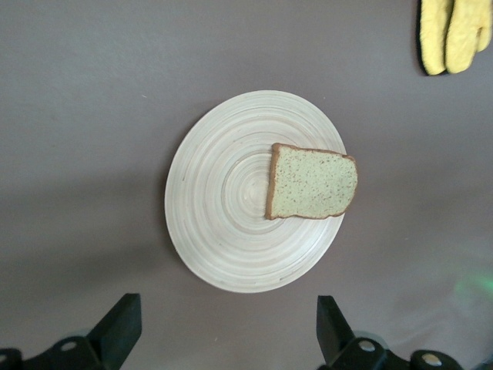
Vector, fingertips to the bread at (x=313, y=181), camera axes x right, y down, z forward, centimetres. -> [11.0, -7.3, 29.3]
